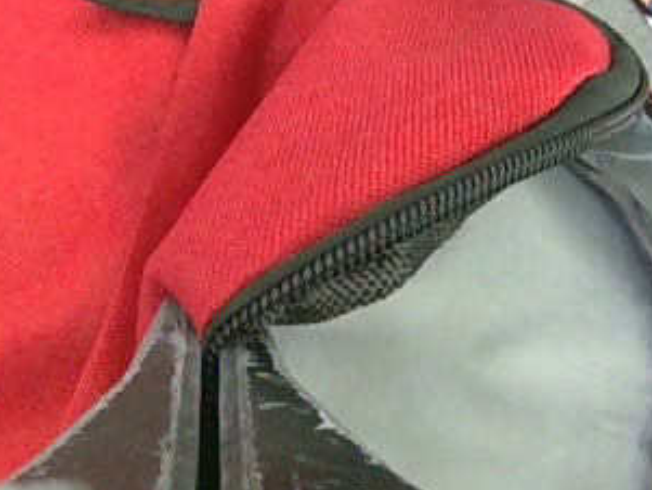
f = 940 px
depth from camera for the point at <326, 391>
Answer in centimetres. 36.0 cm
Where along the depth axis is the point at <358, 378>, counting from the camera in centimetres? 36.3 cm
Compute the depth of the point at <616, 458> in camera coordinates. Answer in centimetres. 37.6 cm
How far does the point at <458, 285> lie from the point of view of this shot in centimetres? 37.6 cm
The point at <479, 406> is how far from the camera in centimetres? 37.0 cm
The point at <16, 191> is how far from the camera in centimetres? 34.3 cm
